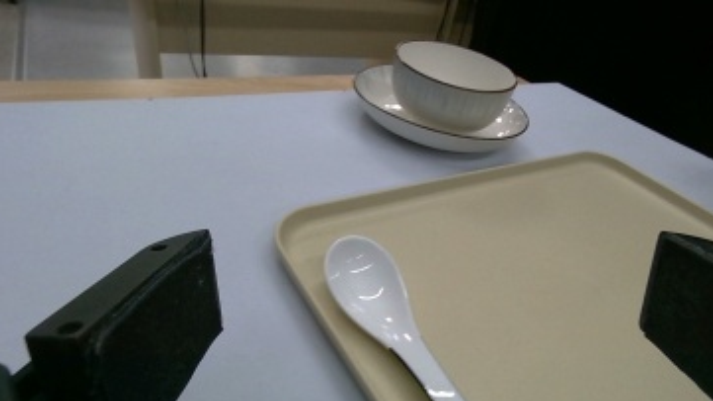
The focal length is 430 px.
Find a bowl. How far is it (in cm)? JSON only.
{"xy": [453, 70], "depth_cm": 43.0}
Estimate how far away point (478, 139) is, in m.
0.372
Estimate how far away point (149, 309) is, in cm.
6.7
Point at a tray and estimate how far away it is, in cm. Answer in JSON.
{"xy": [520, 241], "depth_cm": 31.0}
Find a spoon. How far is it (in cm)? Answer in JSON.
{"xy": [362, 275], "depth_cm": 22.9}
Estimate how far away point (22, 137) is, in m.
0.296
